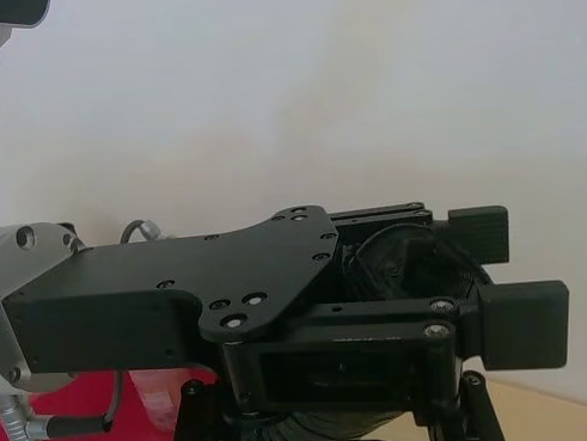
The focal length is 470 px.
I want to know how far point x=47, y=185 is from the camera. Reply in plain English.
The range from the camera to point x=47, y=185 is 58.0 cm.

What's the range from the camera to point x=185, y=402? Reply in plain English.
The camera sees point x=185, y=402 at a depth of 13.9 cm.

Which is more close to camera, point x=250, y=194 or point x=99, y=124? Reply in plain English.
Point x=250, y=194 and point x=99, y=124 differ in depth, and the closer of them is point x=250, y=194.

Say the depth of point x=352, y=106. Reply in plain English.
The camera sees point x=352, y=106 at a depth of 32.0 cm.

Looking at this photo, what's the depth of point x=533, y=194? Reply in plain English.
Seen from the camera, point x=533, y=194 lies at a depth of 27.6 cm.

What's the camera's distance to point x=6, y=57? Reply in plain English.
The camera is separated from point x=6, y=57 by 51.3 cm.

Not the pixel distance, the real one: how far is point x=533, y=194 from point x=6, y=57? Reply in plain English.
The 3D distance between point x=533, y=194 and point x=6, y=57 comes to 53.0 cm.

